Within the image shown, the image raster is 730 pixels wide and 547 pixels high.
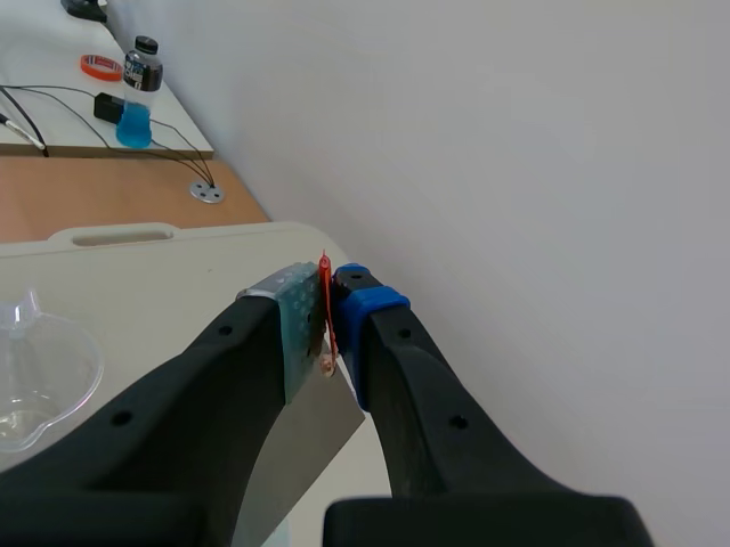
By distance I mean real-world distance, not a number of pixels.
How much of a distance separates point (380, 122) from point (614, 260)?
40.7 cm

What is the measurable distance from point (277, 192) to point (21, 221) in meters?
0.44

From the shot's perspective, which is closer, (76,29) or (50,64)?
(50,64)

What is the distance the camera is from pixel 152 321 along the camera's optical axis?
0.43m

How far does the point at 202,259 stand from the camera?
0.52 m

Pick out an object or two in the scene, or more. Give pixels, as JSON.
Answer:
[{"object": "plate", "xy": [293, 459]}]

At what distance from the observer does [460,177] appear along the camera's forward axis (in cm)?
63.8

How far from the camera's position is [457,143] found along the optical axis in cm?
63.0

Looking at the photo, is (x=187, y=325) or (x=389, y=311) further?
(x=187, y=325)

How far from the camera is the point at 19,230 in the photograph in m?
0.69

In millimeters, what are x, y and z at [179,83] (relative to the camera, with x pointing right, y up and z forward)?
(-504, 491, 1160)

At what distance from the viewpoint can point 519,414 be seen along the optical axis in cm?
63.3

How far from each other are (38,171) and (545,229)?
0.85 metres

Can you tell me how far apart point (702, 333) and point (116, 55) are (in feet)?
4.62

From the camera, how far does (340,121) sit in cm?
78.3

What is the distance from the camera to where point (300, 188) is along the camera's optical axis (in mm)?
890

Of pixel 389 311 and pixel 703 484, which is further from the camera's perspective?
pixel 703 484

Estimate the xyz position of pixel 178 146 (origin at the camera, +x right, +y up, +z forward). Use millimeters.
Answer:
(-439, 282, 1008)
